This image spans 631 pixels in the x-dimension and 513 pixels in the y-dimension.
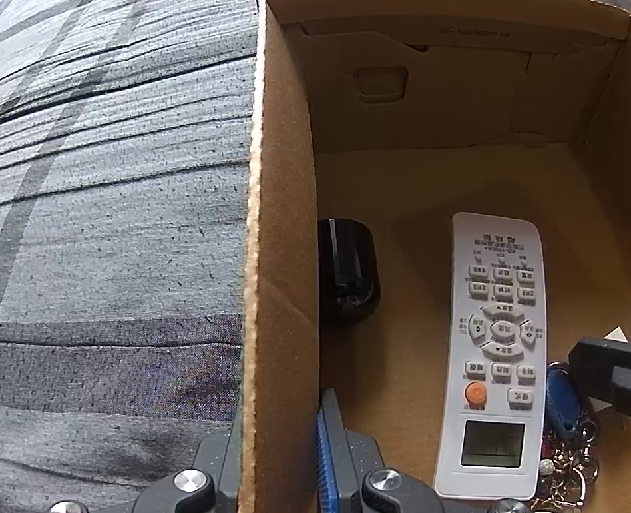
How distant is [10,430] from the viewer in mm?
165

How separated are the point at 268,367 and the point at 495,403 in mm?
117

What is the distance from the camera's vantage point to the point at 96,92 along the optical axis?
13.14 inches

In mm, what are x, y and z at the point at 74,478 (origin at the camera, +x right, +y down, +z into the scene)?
(-116, 106, 152)

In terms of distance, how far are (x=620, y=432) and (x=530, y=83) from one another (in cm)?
20.0

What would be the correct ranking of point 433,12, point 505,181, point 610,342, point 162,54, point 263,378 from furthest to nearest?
point 162,54 > point 505,181 > point 433,12 > point 610,342 > point 263,378

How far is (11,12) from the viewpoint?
53.3cm

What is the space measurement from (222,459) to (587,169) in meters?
0.283

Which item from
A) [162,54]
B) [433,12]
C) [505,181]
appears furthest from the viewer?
[162,54]

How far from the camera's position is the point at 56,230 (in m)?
0.240

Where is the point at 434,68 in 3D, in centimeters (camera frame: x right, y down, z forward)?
(6.7, -10.5, 20.7)

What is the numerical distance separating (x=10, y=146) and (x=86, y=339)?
0.251 meters

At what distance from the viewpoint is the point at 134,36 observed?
1.289 feet

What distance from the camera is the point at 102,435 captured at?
16.6 cm

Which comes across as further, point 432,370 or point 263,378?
point 432,370

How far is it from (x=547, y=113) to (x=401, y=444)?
0.221m

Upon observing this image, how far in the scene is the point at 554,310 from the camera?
0.188m

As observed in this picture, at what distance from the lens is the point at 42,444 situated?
0.531ft

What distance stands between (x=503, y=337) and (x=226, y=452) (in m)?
0.130

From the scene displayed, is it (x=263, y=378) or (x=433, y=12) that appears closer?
(x=263, y=378)

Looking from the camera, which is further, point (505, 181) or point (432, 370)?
point (505, 181)

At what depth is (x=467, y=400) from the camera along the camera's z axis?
0.154m

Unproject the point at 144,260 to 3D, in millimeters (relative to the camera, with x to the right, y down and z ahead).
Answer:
(-98, 1, 222)
